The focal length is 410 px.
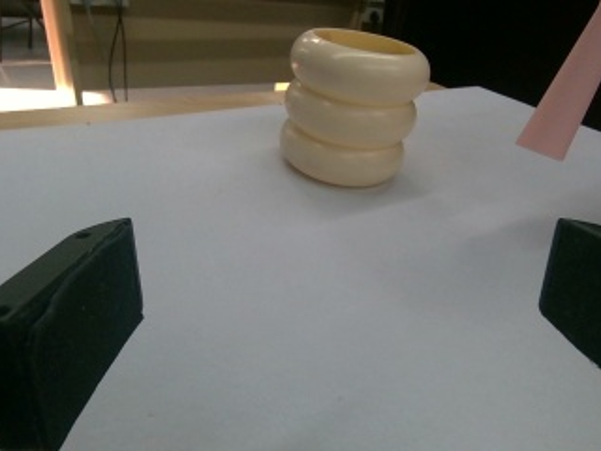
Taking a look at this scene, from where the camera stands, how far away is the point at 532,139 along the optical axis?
0.833 ft

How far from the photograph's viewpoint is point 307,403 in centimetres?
16.3

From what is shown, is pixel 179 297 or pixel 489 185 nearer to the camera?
pixel 179 297

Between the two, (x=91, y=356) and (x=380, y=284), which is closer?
(x=91, y=356)

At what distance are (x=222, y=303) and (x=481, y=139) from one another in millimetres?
369

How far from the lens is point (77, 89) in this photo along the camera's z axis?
4.454ft

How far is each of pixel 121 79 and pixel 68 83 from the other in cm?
20.1

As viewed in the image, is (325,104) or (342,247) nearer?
(342,247)

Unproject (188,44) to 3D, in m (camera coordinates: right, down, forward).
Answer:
(-0.394, -0.640, 1.424)

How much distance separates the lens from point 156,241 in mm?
231

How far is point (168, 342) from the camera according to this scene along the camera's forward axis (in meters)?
0.176

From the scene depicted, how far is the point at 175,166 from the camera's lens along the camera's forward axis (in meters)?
0.305

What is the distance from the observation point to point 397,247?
260 millimetres

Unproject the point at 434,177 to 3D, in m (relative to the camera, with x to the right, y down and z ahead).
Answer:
(0.116, -0.041, 0.352)

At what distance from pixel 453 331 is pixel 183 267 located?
144 mm

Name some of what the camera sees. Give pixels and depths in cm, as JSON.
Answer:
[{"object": "holder", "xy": [355, 108], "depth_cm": 27.9}, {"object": "pink handle", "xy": [579, 79], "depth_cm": 24.1}]

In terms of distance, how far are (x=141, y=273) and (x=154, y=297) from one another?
0.064ft

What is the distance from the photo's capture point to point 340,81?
268 millimetres
